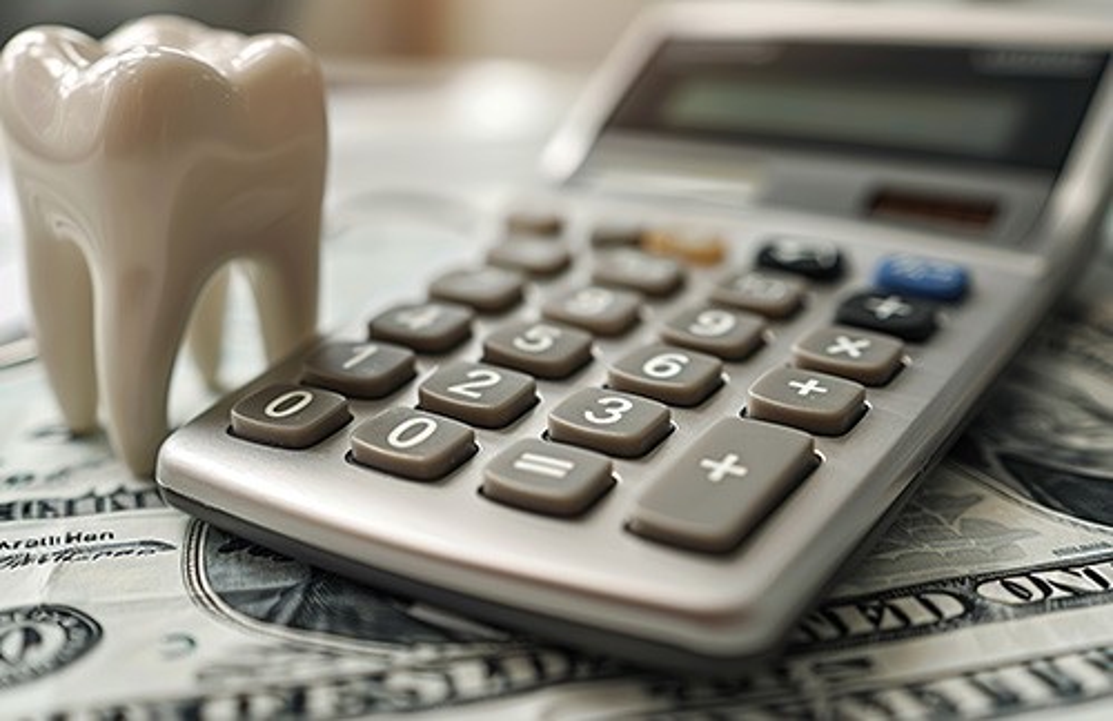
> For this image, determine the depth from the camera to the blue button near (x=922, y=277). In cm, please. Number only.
27.8
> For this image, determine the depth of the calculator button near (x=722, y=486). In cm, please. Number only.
21.7
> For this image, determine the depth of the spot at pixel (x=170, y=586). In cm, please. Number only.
22.9
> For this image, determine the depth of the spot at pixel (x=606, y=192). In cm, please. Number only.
32.7
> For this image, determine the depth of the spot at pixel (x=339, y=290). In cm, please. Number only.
32.1
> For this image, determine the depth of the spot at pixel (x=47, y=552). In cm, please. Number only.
23.7
